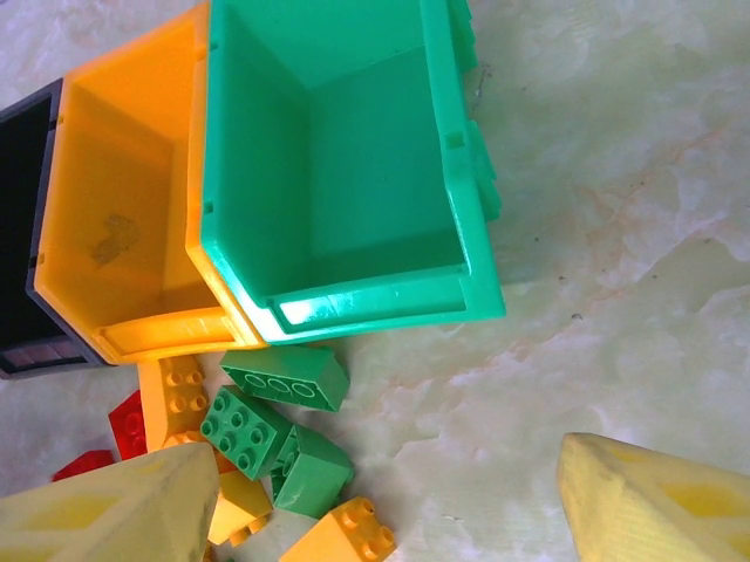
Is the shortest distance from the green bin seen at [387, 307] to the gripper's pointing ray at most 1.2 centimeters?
No.
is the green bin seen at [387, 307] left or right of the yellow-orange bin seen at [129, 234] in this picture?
Right.
